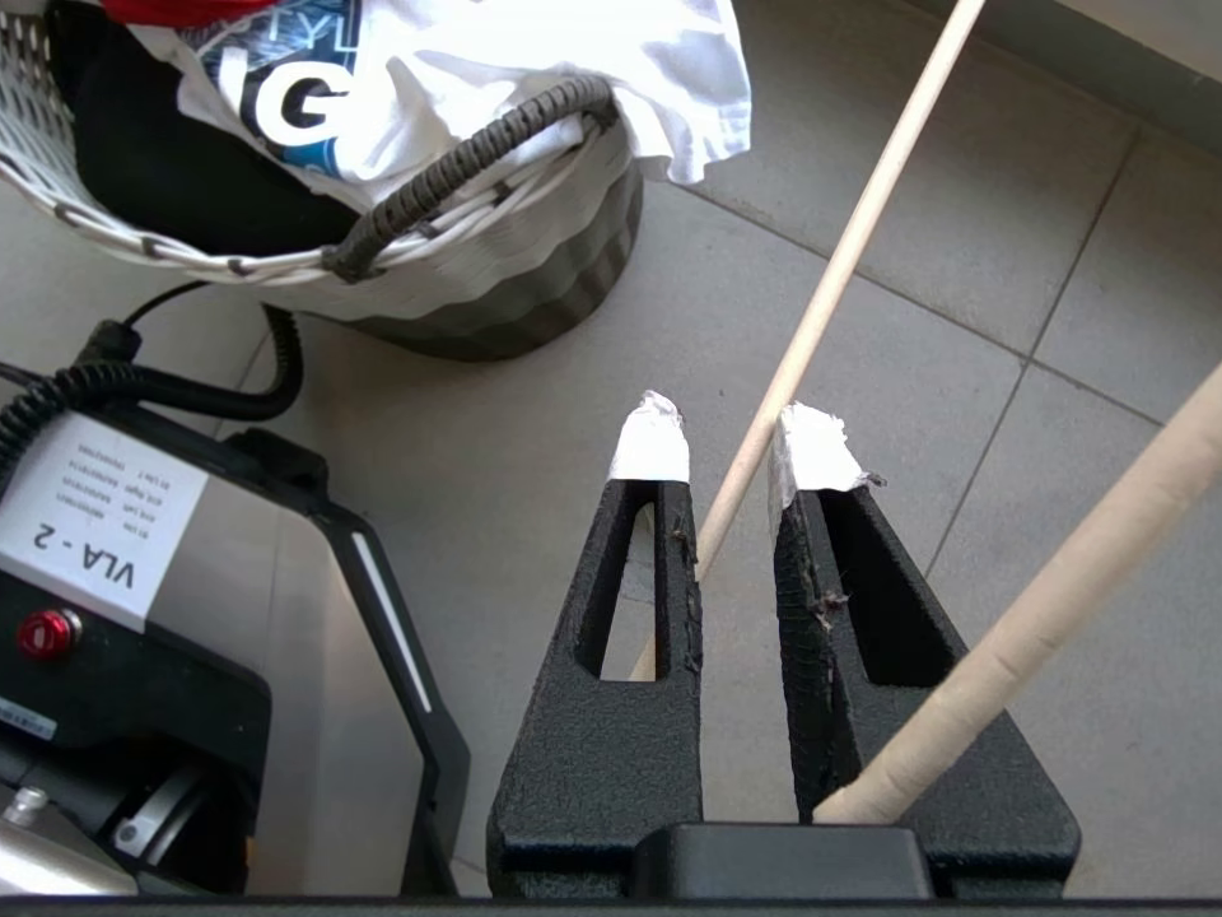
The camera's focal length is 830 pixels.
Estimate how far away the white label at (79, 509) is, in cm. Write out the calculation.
True size ≈ 10.1 cm
Endpoints: (12, 478), (174, 553)
Size in pixels = √((174 − 12)² + (553 − 478)²) = 179 px
Depth = focal length × true size ÷ size in pixels = 830 × 10.1 ÷ 179 = 46.8 cm
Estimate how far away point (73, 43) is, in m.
0.422
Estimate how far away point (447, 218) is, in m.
0.359
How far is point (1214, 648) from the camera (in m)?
0.699
